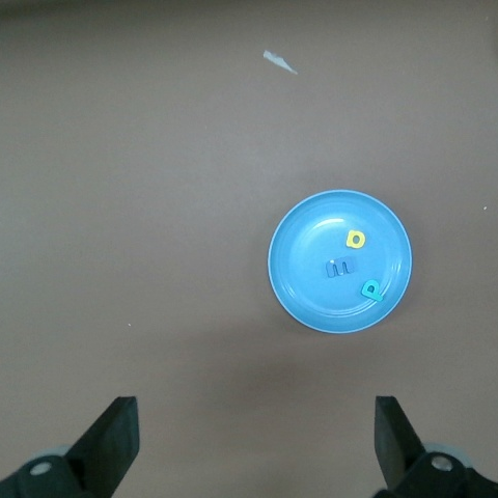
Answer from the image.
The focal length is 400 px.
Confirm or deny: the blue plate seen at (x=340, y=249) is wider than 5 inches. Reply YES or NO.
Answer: YES
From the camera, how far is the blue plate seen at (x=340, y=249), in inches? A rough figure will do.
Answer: 22 inches
